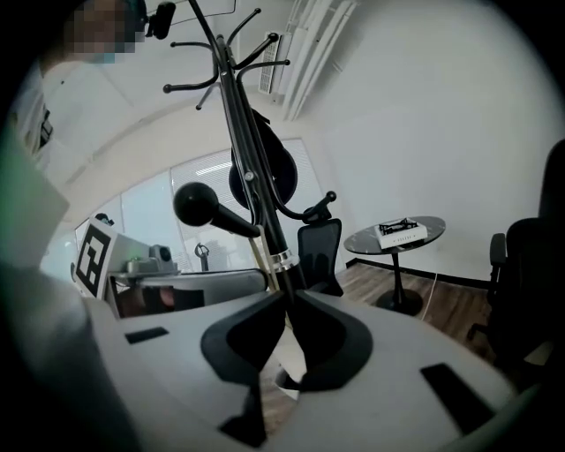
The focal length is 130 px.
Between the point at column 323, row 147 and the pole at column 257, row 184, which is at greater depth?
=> point at column 323, row 147
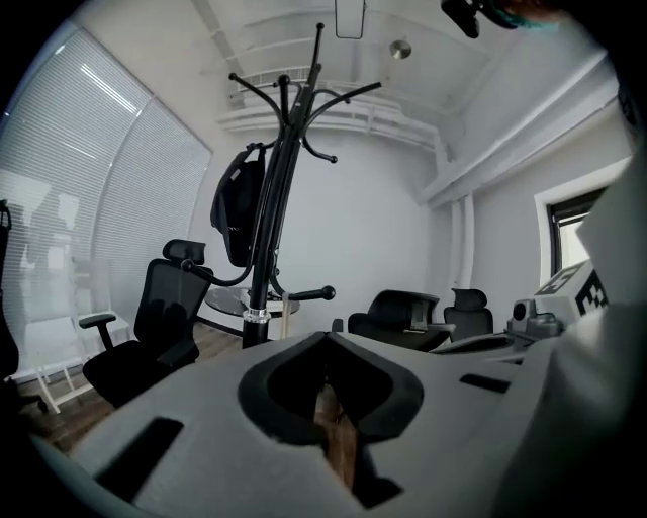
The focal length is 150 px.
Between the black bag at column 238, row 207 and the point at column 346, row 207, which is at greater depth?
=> point at column 346, row 207
